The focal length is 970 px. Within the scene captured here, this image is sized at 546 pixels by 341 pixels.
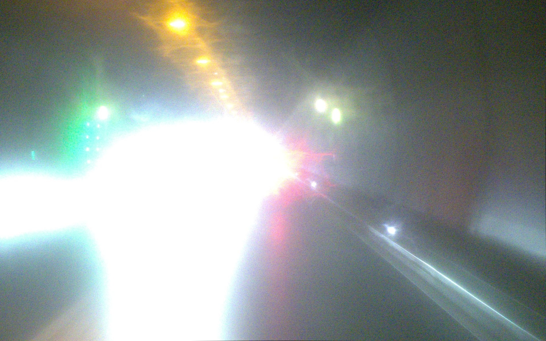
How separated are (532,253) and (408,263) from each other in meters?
1.65

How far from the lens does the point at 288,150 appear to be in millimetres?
26043

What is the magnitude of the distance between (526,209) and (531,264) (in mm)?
1627

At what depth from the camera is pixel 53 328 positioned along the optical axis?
8122 mm

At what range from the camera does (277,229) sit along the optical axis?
26.0 metres

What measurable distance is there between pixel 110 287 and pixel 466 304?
153 inches

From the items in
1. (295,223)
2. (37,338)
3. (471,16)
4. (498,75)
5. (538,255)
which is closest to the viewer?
(37,338)

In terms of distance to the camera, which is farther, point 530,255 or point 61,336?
point 530,255

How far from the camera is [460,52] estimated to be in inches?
683

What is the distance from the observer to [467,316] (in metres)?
8.94

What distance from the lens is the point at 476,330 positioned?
8.20 metres

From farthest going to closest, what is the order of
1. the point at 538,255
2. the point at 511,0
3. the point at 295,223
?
the point at 295,223
the point at 511,0
the point at 538,255

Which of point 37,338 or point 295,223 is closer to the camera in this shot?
point 37,338

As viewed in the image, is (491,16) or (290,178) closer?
(491,16)

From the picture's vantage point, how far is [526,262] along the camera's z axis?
11599 millimetres

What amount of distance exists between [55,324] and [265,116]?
17.9m

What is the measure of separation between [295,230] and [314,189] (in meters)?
1.21

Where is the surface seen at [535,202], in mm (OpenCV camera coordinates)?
(3440, 459, 12661)

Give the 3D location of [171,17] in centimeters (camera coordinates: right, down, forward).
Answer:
(-261, -389, 2545)

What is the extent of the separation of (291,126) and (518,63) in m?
12.8

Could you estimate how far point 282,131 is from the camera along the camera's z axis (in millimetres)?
25992

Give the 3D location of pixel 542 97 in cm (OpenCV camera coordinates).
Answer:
(352, -90, 1262)

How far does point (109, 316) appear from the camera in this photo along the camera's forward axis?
29.1ft
